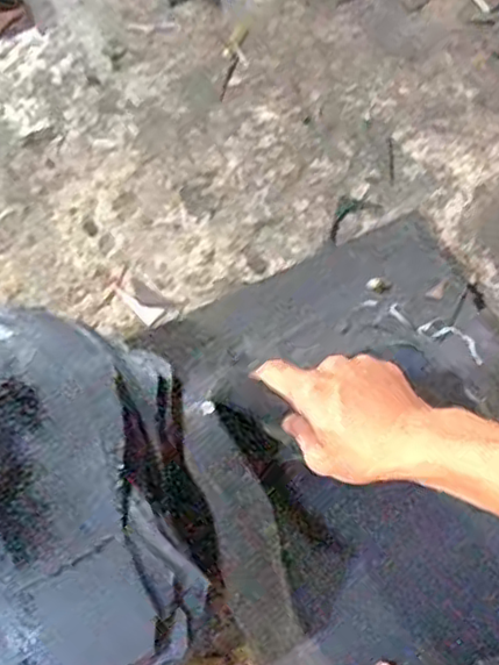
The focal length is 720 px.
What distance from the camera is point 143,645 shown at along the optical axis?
1.372 ft

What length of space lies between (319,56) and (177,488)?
430mm

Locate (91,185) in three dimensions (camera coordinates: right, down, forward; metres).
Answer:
(-0.140, -0.124, 0.703)

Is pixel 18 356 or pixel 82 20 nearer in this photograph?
pixel 18 356

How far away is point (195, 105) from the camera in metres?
0.724

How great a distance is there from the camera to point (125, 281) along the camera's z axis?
2.193 feet

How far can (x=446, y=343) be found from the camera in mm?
593

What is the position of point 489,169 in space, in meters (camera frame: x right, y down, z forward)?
(0.216, -0.140, 0.672)

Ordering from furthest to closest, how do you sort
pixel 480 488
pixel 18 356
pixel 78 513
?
pixel 18 356 > pixel 78 513 > pixel 480 488

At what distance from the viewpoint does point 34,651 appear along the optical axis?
421 mm

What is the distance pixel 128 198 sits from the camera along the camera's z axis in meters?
0.695

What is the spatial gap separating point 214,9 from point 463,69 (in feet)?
0.796

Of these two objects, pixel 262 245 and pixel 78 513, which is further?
pixel 262 245

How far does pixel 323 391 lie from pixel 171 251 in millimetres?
266

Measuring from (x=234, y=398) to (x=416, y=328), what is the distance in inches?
6.43

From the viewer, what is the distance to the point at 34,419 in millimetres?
486

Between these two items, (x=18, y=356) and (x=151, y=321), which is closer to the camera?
(x=18, y=356)

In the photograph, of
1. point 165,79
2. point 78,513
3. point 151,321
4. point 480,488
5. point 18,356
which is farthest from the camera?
point 165,79

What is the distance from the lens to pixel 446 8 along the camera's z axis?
751mm

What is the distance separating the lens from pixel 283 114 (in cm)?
71.4

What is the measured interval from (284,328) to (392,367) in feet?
0.499

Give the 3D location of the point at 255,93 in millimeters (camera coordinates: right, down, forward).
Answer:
(8, -211, 725)

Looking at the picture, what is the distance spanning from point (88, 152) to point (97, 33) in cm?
12.6
